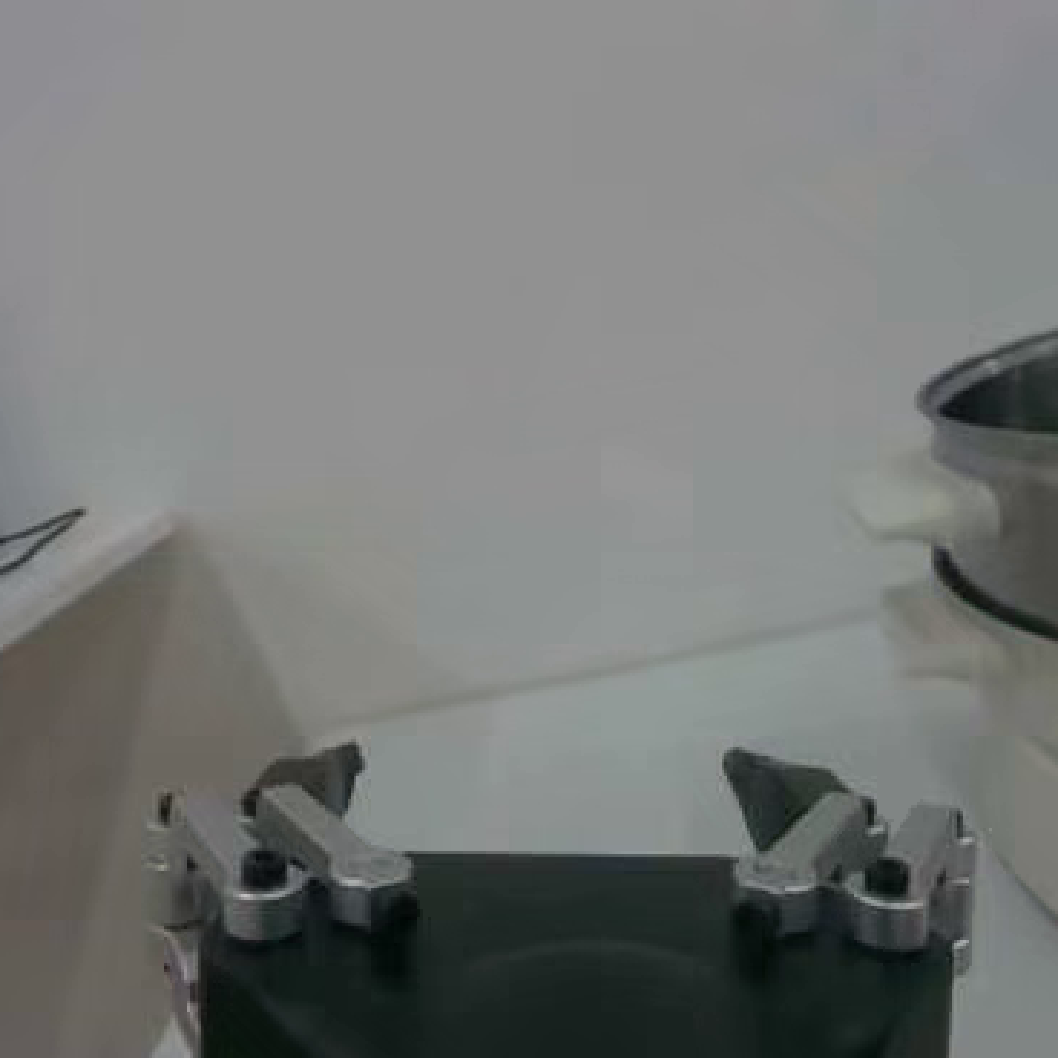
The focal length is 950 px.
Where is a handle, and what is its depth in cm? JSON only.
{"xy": [915, 501], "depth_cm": 35.9}
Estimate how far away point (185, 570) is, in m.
0.744
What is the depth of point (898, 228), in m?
0.643
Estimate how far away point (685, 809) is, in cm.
54.7
